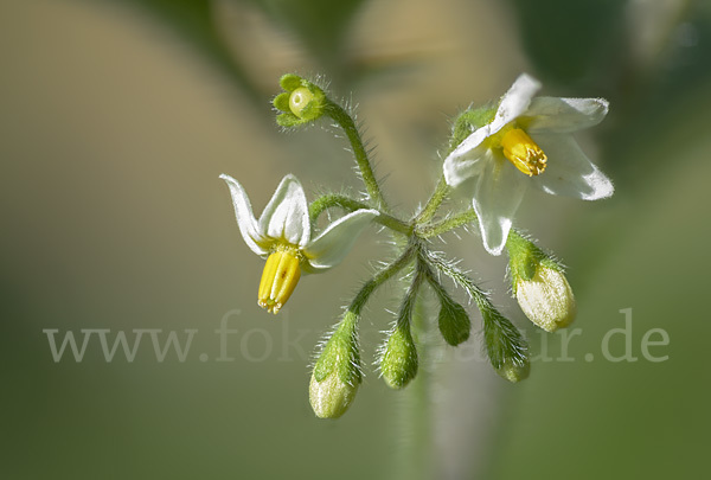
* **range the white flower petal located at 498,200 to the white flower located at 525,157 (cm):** 0.4
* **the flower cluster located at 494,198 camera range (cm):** 7.0
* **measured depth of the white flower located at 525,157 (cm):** 6.7
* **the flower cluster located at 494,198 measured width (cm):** 2.3
